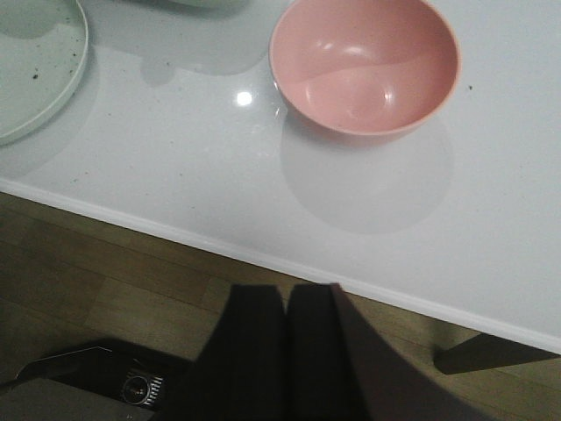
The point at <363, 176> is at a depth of 0.339 m.
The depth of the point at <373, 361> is 0.076 m.
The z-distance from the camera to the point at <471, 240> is 0.319 m.
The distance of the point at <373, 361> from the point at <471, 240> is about 0.273 m.
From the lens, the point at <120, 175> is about 0.338 m away.
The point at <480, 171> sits 0.339 m from the camera.
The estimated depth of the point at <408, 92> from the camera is 0.348 m.
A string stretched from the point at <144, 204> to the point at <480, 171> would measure 0.261 m.
